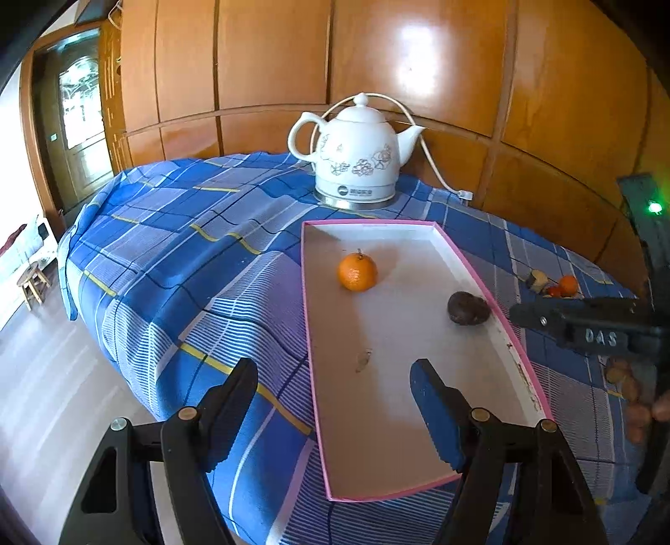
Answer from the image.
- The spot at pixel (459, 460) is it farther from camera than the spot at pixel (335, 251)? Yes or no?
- no
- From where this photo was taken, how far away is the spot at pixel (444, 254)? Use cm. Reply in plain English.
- The spot at pixel (444, 254) is at a depth of 31.1 centimeters.
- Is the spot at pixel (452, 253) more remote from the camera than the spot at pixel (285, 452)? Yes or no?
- yes
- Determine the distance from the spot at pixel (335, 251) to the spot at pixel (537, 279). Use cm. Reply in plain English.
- The real-world distance between the spot at pixel (335, 251) and the spot at pixel (537, 279) is approximately 29.5 centimeters.
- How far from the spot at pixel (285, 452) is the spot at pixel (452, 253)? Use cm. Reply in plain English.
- A straight line from the spot at pixel (452, 253) to the spot at pixel (285, 452) would be 27.9 centimeters long.
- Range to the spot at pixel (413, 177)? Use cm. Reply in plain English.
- The distance between the lens and the spot at pixel (413, 177) is 52.4 centimeters.
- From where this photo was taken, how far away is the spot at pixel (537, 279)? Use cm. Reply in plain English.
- As far as I can tell, the spot at pixel (537, 279) is 28.5 centimeters from the camera.
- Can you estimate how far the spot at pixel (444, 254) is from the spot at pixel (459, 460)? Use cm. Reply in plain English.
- The vector from the spot at pixel (459, 460) to the spot at pixel (444, 254) has a length of 29.2 centimeters.
